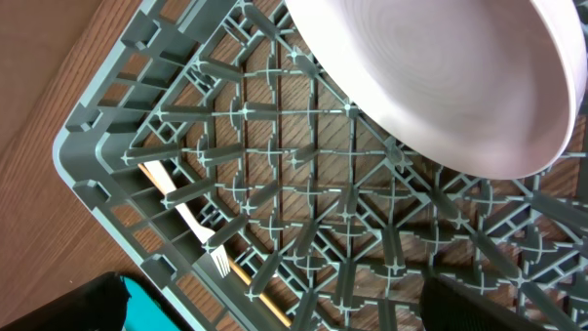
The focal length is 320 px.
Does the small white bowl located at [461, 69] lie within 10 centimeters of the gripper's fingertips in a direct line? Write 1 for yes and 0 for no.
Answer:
0
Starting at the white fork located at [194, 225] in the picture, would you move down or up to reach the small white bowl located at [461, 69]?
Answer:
Up
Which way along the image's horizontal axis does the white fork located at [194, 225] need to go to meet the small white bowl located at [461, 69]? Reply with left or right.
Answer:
Right
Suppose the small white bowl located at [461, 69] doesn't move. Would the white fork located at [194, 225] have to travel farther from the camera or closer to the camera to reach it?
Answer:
Closer
